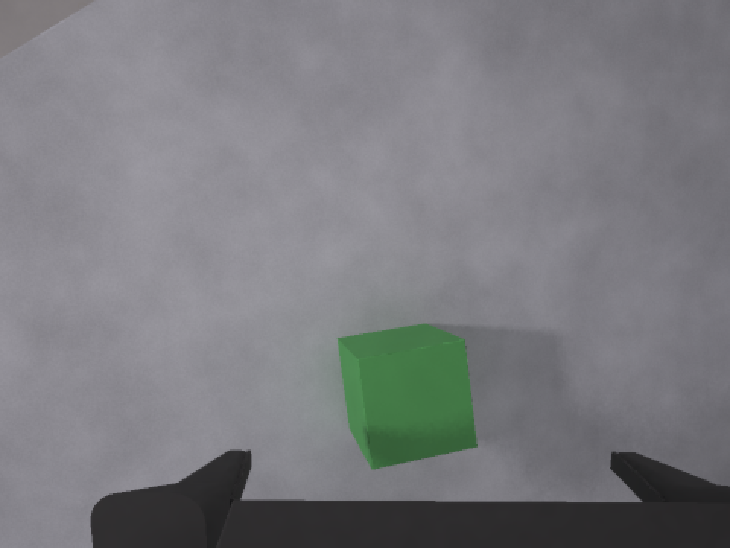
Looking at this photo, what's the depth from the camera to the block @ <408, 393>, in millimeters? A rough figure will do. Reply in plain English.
About 185 mm.
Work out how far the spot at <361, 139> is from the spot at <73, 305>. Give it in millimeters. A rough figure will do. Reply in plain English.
Roughly 145 mm.
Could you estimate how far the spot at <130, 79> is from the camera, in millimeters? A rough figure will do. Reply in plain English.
It's 195 mm away.
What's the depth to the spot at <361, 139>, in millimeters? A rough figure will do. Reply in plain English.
Around 220 mm.
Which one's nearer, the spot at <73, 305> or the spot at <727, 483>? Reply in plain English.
That's the spot at <73, 305>.
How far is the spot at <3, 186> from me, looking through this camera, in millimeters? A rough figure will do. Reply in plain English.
The depth is 186 mm.
